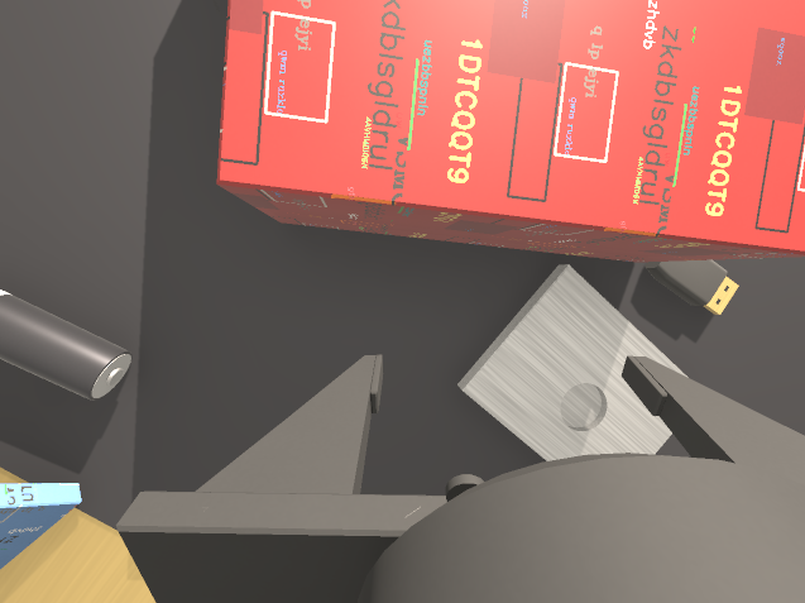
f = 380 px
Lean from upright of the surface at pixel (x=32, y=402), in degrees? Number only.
90

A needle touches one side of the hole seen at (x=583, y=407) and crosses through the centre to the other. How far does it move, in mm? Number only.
19

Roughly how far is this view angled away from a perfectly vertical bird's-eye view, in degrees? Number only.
8

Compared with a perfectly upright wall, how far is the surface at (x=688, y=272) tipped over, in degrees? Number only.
90

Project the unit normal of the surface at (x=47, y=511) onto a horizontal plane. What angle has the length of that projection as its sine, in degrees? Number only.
53

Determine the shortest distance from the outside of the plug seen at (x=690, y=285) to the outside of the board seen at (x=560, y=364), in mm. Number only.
22

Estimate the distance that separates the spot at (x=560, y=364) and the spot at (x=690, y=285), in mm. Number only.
61

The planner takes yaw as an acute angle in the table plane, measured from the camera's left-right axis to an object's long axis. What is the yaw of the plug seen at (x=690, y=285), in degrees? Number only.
33

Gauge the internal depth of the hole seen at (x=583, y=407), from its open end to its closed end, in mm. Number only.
4

